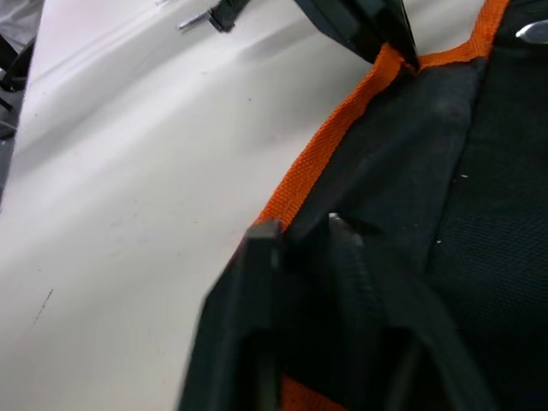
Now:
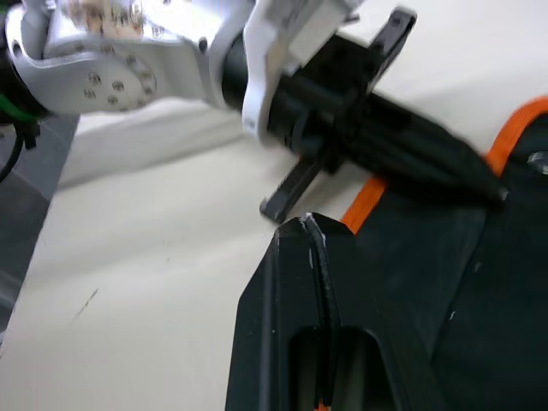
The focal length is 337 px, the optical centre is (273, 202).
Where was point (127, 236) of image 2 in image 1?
[77, 226]
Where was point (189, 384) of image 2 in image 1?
[150, 377]
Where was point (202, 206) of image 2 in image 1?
[151, 176]
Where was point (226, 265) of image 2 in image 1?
[180, 235]
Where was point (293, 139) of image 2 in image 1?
moved
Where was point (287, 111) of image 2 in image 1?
moved
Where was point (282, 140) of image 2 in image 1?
moved
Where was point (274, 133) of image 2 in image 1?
moved
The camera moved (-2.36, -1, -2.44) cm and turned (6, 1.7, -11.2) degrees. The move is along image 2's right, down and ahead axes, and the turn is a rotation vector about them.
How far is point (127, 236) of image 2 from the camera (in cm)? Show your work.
Match in image 1: (77, 226)
Lens distortion: small
Corrected for the turn = (77, 226) rotated by (-6, -1.7, 11.2) degrees = (58, 222)
Parallax in x = 58 - 127 = -69 px
Pixels from centre = 58 - 273 = -215 px
Depth = (focal length * move right - pixels from centre * move ahead) / parallax = (337 * (-2.36) - (-215) * (-2.44)) / (-69) = (-795.32 - 524.6) / (-69) = -1319.92 / (-69) = 19.1 cm
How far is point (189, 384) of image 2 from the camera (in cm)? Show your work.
Match in image 1: (150, 377)
Lens distortion: small
Corrected for the turn = (150, 377) rotated by (-6, -1.7, 11.2) degrees = (93, 396)
Parallax in x = 93 - 189 = -96 px
Pixels from centre = 93 - 273 = -180 px
Depth = (focal length * move right - pixels from centre * move ahead) / parallax = (337 * (-2.36) - (-180) * (-2.44)) / (-96) = (-795.32 - 439.2) / (-96) = -1234.52 / (-96) = 12.9 cm
